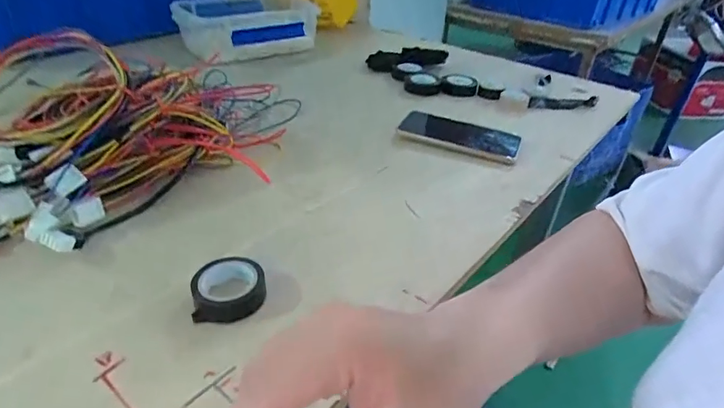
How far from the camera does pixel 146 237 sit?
413 millimetres

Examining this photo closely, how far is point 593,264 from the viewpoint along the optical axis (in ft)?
0.99

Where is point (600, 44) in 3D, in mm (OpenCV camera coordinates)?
(694, -464, 1327)

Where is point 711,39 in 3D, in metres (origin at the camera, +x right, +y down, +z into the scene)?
(1.381, -0.651, 1.800)

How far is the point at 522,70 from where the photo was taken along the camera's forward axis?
36.90 inches

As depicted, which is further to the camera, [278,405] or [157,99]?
[157,99]

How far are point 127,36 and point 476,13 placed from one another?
119.7cm

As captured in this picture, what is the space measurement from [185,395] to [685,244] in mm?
315

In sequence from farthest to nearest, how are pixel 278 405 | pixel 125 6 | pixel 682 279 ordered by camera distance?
pixel 125 6, pixel 682 279, pixel 278 405

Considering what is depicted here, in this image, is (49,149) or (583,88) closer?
(49,149)

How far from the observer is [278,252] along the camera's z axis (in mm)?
434

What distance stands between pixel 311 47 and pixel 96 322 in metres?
0.75

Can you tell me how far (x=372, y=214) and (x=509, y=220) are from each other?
0.470ft

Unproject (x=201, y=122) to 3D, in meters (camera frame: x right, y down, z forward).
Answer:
(-0.174, -0.089, 0.493)

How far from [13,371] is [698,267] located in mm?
420

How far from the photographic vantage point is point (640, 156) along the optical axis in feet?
6.86

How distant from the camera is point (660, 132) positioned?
2129 millimetres

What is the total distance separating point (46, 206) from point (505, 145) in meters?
0.52

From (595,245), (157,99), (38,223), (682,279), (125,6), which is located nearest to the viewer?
(682,279)

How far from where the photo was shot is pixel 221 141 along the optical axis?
0.52m

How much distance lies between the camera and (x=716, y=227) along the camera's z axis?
24.4 cm

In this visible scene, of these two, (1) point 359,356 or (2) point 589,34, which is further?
(2) point 589,34

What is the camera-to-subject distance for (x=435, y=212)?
1.609 ft
